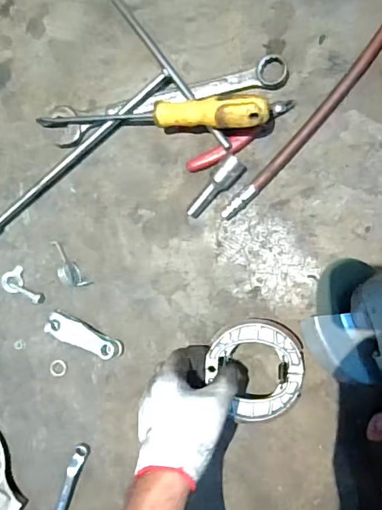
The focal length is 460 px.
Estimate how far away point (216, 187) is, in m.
0.468
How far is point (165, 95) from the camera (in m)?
0.475
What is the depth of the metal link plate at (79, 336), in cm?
50.4
